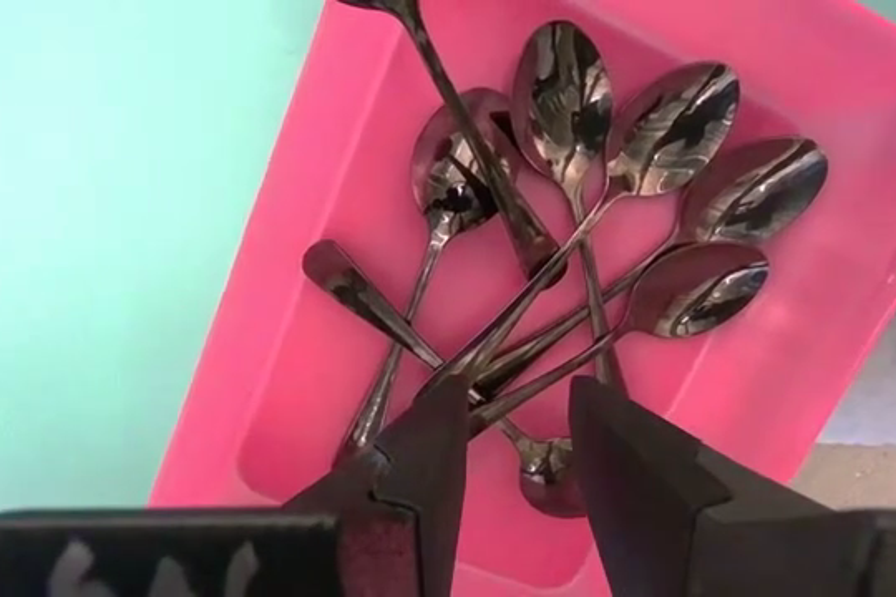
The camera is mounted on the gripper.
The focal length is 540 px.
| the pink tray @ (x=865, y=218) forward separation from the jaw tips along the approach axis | 8.4 cm |
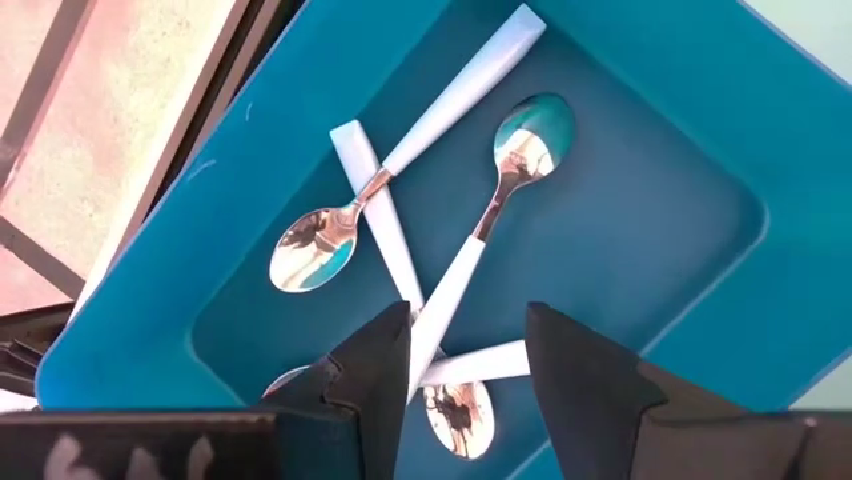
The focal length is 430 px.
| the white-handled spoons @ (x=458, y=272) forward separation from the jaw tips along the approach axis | 7.5 cm |
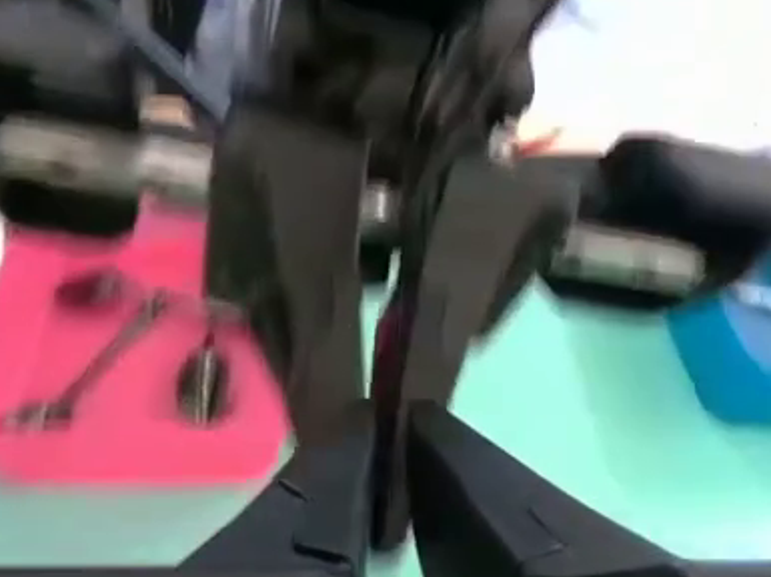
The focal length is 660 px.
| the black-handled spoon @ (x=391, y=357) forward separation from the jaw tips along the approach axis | 1.8 cm |
